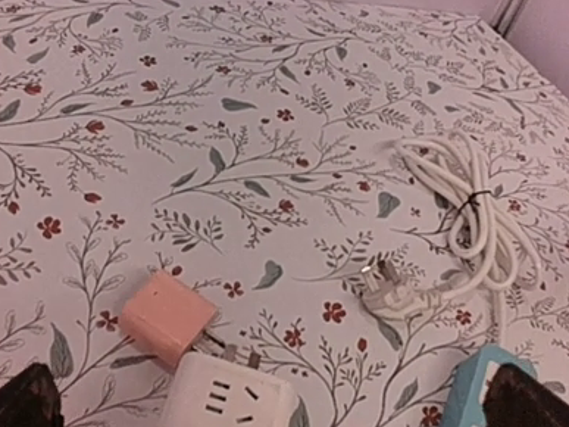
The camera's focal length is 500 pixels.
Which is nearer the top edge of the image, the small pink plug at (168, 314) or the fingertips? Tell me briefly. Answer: The small pink plug at (168, 314) is closer to the top edge than the fingertips.
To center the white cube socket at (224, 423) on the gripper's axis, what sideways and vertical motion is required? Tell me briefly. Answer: It's 21 mm to the left and 107 mm down.
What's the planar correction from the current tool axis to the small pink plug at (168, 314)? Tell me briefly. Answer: Move 57 mm to the left and 108 mm down.
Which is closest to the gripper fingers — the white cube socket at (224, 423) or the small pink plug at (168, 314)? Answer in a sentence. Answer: Among the white cube socket at (224, 423) and the small pink plug at (168, 314), the end effector's fingertips are closer to the white cube socket.
